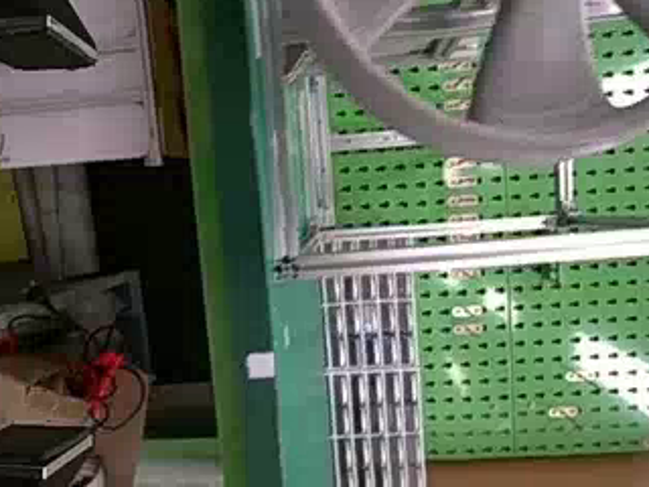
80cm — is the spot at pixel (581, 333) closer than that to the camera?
no

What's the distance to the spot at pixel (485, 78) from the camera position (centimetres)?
26.3

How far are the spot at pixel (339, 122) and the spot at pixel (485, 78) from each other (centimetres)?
93.9

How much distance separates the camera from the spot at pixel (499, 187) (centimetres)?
117.2

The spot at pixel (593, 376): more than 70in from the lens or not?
no

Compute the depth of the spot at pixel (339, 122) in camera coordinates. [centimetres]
117.3

